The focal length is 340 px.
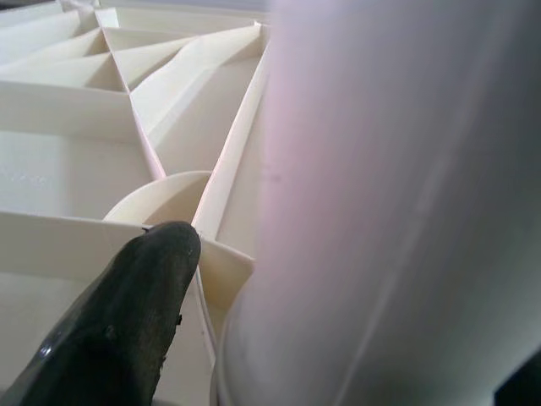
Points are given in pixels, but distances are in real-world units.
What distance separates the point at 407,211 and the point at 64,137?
0.215 m

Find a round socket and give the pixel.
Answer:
(170, 199)

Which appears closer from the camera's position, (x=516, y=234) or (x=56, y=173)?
(x=516, y=234)

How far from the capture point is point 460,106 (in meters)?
0.084

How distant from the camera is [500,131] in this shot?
0.262 ft

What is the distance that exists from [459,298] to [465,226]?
0.072ft

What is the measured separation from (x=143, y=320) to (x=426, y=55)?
8.8 centimetres

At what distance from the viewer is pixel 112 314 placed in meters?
0.066

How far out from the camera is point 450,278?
9.1 cm

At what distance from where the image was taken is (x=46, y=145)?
8.30 inches

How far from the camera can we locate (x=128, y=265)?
0.220 feet

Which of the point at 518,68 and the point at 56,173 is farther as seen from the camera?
the point at 56,173

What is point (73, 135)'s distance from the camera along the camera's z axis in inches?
8.68

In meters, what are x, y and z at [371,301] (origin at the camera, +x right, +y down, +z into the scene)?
(0.030, 0.030, 0.100)

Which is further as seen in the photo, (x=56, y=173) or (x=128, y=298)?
(x=56, y=173)

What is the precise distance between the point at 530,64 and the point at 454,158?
0.106ft

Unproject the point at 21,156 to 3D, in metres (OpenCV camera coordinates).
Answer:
(-0.147, -0.025, 0.202)

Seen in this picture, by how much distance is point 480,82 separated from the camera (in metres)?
0.089
